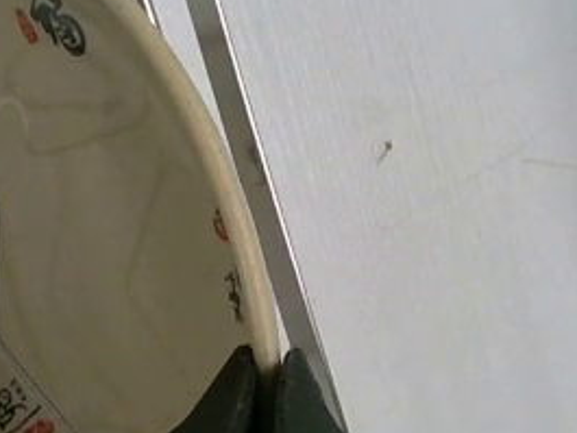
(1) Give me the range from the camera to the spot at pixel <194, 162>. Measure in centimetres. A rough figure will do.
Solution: 15 centimetres
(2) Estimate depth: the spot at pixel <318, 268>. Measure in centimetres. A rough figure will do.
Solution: 32 centimetres
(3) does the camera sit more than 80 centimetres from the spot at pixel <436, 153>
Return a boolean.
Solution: false
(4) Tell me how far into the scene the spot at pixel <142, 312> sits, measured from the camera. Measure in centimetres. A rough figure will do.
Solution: 18 centimetres
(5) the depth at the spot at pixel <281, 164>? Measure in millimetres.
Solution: 316 millimetres
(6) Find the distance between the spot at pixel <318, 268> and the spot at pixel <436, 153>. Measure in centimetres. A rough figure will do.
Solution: 7 centimetres
